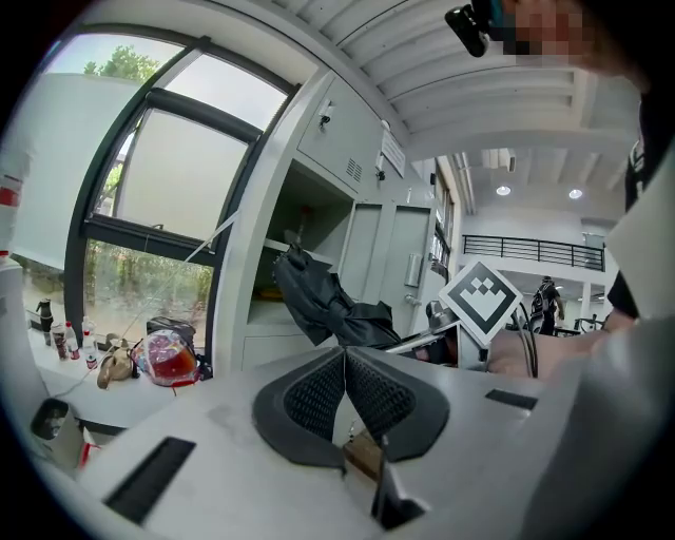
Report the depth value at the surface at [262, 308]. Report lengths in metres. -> Approximately 0.483 metres.
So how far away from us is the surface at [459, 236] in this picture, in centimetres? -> Approximately 496.4 centimetres.
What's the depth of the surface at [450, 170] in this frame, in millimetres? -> Looks like 3663 millimetres.
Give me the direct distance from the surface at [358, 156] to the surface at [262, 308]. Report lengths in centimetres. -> It comes to 62.0 centimetres.
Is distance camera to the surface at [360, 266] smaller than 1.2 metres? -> Yes.
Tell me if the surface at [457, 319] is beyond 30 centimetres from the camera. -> No.
